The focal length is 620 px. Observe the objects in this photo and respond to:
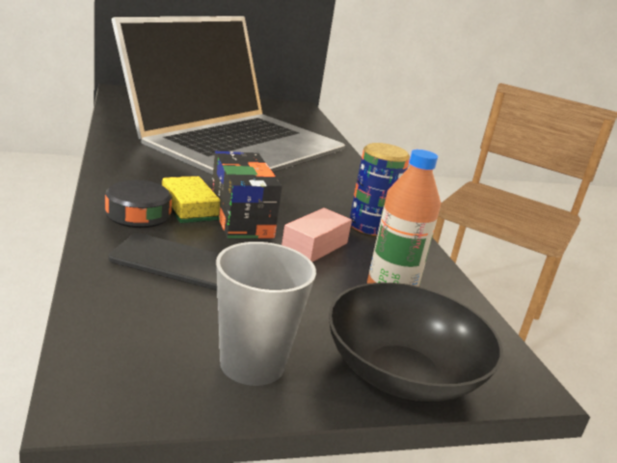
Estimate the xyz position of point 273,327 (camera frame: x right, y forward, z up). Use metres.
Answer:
(-0.030, 0.534, -0.082)

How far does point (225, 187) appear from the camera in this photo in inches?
32.71

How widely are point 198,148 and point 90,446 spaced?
678mm

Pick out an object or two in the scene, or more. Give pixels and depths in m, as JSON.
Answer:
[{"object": "can", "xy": [138, 204], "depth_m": 0.794}, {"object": "cup", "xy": [257, 313], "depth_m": 0.523}, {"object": "box", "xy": [317, 233], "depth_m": 0.790}, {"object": "bowl", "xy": [414, 340], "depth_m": 0.663}]

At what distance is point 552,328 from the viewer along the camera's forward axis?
2.450m

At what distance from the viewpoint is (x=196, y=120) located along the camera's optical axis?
1.189m

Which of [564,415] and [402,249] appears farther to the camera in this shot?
[402,249]

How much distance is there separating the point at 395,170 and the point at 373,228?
0.296ft

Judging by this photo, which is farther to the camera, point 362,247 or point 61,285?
point 362,247

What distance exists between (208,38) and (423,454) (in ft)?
4.033

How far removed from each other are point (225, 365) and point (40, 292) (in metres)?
1.779

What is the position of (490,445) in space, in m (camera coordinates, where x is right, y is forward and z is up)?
(0.524, 1.803, -0.616)

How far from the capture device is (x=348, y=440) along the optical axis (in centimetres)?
54.1

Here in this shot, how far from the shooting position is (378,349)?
64.2 centimetres

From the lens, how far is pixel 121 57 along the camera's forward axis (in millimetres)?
1060

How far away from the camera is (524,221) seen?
2.165m

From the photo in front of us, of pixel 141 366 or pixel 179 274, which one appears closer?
pixel 141 366

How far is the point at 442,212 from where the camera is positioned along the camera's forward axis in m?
2.137
